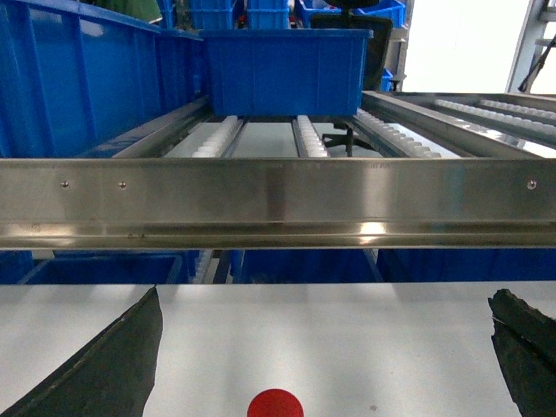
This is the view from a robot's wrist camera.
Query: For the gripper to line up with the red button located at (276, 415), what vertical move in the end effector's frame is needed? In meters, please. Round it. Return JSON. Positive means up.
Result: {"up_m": -0.18}
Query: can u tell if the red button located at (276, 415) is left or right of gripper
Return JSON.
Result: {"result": "left"}
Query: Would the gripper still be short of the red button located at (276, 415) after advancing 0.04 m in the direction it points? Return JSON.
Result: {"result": true}
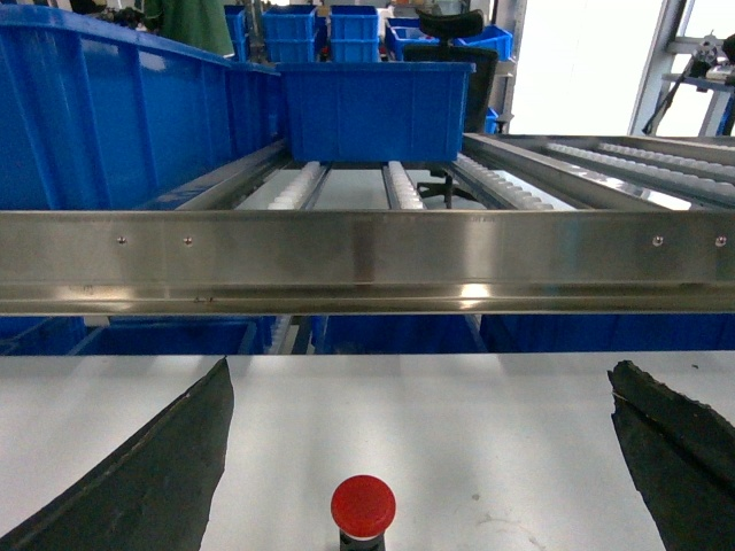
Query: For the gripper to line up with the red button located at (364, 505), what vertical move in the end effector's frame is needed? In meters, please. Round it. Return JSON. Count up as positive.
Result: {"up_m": -0.18}
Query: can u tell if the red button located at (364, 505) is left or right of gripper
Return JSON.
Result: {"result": "left"}
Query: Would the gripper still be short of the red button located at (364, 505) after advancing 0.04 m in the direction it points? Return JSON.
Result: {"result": true}
